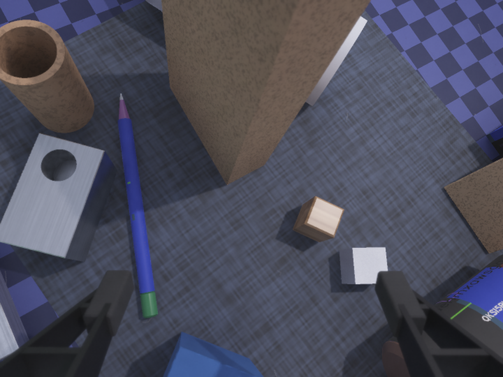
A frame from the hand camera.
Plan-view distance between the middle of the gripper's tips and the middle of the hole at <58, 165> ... 11 centimeters
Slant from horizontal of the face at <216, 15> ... 90°
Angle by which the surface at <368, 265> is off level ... 0°
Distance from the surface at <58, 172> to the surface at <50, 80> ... 6 centimeters
